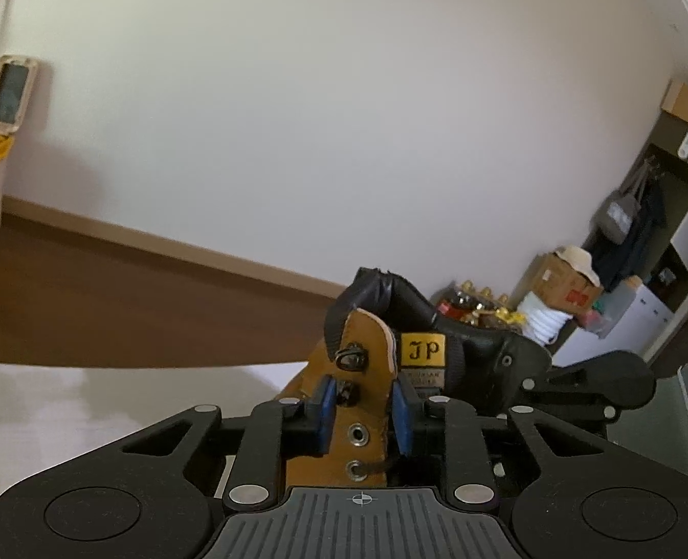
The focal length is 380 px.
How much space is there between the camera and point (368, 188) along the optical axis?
1.625 m

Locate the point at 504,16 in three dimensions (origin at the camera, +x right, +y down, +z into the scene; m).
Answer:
(0.671, -1.146, 1.259)

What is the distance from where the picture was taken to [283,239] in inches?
65.57

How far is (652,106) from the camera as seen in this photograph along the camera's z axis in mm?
1661

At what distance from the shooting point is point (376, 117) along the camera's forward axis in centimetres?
144.2

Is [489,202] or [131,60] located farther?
[489,202]

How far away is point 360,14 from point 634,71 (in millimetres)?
1660

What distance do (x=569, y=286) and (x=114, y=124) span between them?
7.752 feet

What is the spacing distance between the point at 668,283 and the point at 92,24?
433.6 cm

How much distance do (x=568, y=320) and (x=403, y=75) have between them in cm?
180.1

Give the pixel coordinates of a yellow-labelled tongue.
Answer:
(423,350)

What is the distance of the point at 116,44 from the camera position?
97.7cm

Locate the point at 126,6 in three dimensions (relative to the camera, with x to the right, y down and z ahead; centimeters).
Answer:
(-76.3, -94.3, 90.7)

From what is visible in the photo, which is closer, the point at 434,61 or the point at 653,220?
the point at 434,61

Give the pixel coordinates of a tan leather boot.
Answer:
(309, 388)

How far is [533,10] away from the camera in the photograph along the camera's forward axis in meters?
1.254

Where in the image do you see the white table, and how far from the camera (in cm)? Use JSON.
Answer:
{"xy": [53, 414], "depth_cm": 20.4}

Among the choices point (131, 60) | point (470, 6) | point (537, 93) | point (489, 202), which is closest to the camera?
point (131, 60)

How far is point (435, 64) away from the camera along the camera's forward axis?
53.30 inches

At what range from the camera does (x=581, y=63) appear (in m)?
1.443
